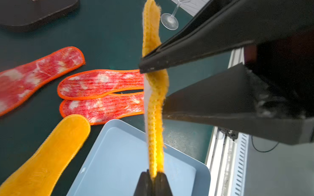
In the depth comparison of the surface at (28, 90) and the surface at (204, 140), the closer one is the surface at (28, 90).
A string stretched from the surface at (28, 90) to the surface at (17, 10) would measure 18.3 cm.
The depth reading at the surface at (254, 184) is 41.8 cm.
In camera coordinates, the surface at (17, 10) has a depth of 31.7 cm.
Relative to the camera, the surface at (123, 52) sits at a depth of 40.5 cm.
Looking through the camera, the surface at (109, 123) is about 30.5 cm away.
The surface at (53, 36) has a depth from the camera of 34.7 cm.
